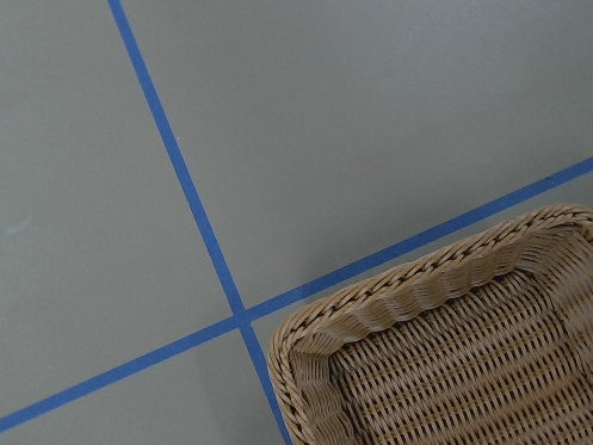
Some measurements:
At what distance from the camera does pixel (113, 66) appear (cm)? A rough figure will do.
48 centimeters.
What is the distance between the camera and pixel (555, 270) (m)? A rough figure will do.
0.41 meters.
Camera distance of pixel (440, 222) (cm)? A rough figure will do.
44 centimeters.
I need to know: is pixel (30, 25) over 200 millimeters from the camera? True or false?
True.
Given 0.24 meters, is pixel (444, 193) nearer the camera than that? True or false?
False.
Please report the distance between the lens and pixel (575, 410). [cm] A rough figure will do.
40 centimeters.
